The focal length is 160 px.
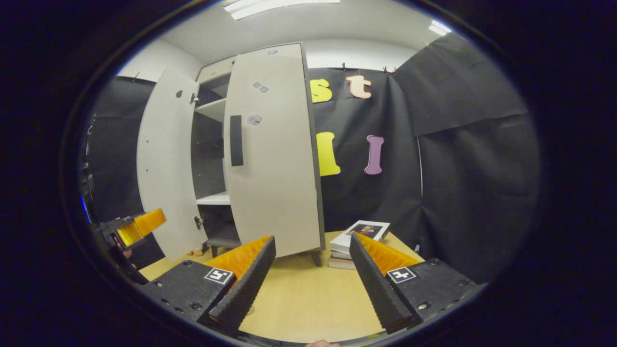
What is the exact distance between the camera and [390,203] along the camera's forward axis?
3.154ft

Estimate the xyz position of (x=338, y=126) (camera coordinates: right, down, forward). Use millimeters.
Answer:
(181, -359, 916)

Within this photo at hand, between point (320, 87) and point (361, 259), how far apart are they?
3.798 feet

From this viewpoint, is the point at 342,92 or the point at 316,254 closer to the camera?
the point at 316,254

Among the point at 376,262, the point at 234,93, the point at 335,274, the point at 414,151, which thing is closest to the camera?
the point at 376,262

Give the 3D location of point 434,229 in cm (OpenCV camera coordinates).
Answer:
(85.0, 40.5, 73.8)

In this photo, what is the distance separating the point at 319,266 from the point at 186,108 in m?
0.914

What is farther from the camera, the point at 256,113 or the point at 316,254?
the point at 316,254

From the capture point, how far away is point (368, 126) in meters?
0.913

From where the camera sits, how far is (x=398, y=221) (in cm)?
96.1

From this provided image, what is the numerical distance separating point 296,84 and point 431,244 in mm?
1329

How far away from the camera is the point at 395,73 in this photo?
0.866 m

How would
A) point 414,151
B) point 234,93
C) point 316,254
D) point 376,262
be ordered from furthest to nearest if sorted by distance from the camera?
point 414,151 → point 316,254 → point 234,93 → point 376,262

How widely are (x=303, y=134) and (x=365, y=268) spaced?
42.1 cm

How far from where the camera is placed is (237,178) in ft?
1.318

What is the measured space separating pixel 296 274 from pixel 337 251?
20.2cm

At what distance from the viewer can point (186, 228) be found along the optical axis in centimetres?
41.5

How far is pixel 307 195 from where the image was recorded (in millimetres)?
463

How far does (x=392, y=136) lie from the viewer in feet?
2.980

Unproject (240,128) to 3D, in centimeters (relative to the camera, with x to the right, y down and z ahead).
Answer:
(-19.0, -14.9, 37.6)

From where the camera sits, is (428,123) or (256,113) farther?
(428,123)

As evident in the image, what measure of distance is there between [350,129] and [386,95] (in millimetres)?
470

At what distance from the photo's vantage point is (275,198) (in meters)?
0.438
